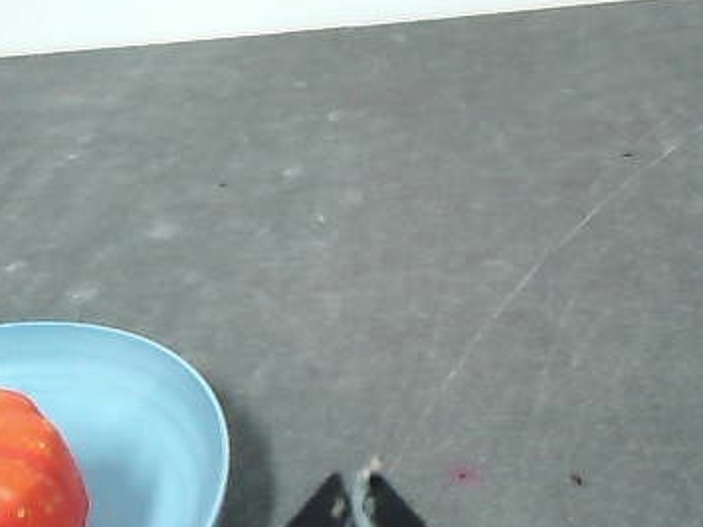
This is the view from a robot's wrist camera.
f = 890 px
### Is the point at (646,62) more than 0.29 m from where the picture was taken? Answer in JSON.
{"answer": true}

### I need the actual distance from the point at (163,199) to the point at (456,86), not the on-screen one. Measure in m. Answer in JSON.
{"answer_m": 0.221}

### Which sits closer to the camera, the point at (163,199) or the point at (175,401), in this frame? Answer in JSON.
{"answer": "point at (175,401)"}

### Checking: how far is the point at (456,86) from my camera right now (m)? Answer in JSON.
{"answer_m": 0.613}

### From this vantage point, how far off is the point at (583,246) (m)? Answer in JSON.
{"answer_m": 0.414}

### What's the 3D distance the point at (181,430) to the point at (175,401) (m)? Answer in JSON.
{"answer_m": 0.012}

### Say how far the point at (646,62) is from the point at (583,284). Measure in m. Answer in JSON.
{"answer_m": 0.282}

